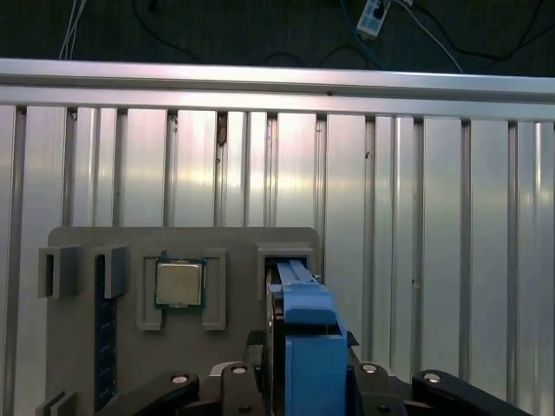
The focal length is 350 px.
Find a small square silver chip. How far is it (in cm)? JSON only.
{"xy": [179, 282], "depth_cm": 24.9}
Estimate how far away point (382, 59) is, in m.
1.140
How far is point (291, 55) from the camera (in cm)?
113.0
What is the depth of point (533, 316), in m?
0.278
